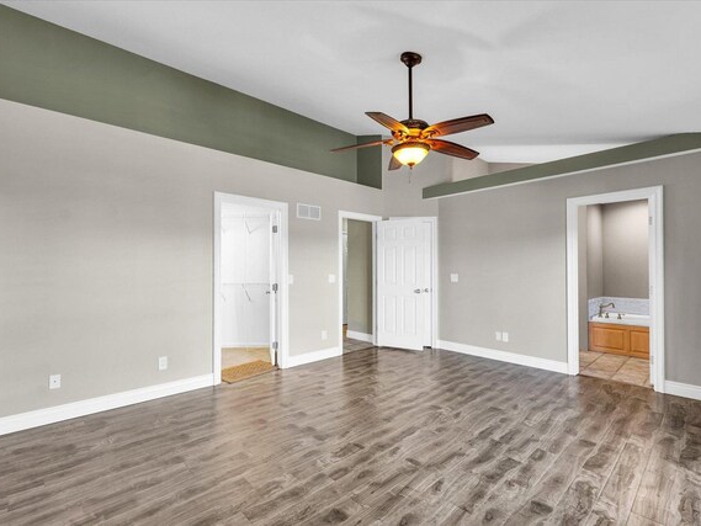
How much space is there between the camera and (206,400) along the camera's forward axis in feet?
13.0

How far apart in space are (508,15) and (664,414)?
12.1 ft

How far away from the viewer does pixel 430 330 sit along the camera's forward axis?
20.0 ft

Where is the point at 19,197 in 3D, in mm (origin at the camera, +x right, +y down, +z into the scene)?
(-2768, -546, 3252)

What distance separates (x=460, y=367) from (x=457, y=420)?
1785mm

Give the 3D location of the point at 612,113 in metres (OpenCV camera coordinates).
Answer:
(2.49, -1.41, 3.54)

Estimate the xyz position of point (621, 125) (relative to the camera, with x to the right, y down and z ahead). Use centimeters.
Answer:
(275, -140, 379)

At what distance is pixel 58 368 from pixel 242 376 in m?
1.88

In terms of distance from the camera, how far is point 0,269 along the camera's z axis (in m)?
3.16

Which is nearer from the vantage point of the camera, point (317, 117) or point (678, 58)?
point (678, 58)

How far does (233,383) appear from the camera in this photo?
14.8ft

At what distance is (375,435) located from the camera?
10.2ft

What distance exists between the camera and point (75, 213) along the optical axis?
3525 millimetres

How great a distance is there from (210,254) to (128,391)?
160 cm

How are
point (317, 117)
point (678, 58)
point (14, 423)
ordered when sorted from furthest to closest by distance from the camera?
point (317, 117) > point (14, 423) > point (678, 58)

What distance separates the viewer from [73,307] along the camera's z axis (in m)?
3.50

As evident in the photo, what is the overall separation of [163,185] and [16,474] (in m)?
2.68

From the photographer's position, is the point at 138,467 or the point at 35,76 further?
the point at 35,76

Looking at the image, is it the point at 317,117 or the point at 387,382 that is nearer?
the point at 387,382

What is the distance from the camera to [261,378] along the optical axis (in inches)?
185

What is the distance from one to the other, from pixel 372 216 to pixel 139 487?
4732 millimetres

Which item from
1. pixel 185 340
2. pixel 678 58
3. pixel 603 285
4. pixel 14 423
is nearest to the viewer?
pixel 678 58

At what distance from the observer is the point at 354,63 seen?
140 inches
